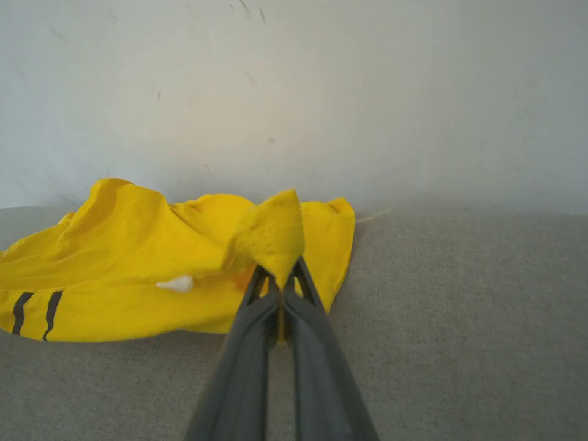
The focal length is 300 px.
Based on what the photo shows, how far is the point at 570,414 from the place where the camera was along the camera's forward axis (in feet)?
0.59

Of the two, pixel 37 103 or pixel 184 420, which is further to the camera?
pixel 37 103

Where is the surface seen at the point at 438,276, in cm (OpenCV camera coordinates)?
(12.7, 4.9, 27.0)

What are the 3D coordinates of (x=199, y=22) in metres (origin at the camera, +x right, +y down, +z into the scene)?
(-0.109, -0.230, 0.341)

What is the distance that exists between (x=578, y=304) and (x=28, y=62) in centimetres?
72.2

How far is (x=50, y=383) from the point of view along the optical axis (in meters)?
0.24

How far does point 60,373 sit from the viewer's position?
24.6 centimetres

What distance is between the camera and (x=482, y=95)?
33.6 cm

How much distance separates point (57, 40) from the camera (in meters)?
0.39

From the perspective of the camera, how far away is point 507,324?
229 mm

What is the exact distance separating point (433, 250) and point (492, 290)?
0.06 m

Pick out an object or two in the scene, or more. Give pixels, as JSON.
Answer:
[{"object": "white tag", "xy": [176, 283]}]

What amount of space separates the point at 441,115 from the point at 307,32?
182mm

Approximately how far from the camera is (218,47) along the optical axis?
357 mm

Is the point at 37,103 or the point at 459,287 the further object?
the point at 37,103

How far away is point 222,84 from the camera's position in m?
0.39

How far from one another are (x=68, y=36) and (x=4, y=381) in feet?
1.38

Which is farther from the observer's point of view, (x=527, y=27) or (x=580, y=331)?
(x=527, y=27)
